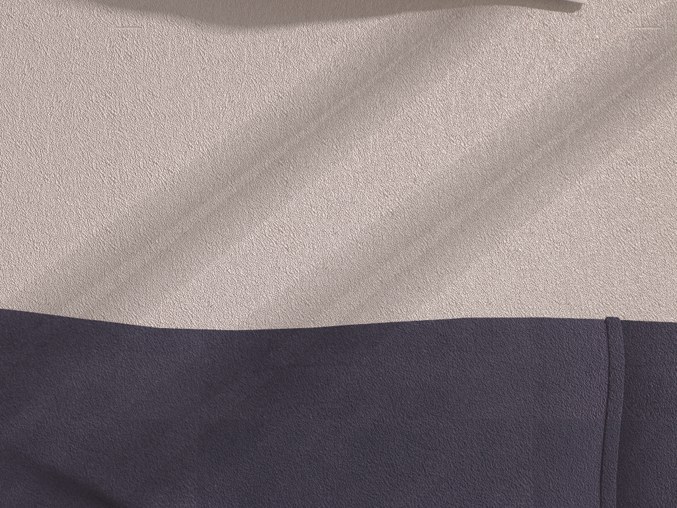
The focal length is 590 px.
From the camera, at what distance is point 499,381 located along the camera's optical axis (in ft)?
2.89

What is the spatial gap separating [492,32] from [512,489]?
693 mm

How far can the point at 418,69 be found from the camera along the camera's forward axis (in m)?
0.90

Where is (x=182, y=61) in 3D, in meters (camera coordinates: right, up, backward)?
(-0.24, 0.30, -0.90)

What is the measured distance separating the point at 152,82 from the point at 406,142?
0.40 metres

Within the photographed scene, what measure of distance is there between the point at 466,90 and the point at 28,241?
0.71m

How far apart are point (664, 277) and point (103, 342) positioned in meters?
0.86

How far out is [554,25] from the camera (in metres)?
0.90

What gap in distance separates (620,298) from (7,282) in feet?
3.09

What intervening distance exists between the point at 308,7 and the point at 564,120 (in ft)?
1.41

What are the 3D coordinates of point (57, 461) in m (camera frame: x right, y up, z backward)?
(-0.42, -0.31, -0.87)

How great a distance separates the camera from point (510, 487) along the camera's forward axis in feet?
2.87

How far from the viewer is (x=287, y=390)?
2.90 ft

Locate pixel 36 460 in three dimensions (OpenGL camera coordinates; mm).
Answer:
(-446, -304, -867)

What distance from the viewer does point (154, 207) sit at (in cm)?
90

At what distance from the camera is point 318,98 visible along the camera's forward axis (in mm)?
902

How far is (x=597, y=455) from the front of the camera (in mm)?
879

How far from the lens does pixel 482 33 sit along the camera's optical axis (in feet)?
2.96
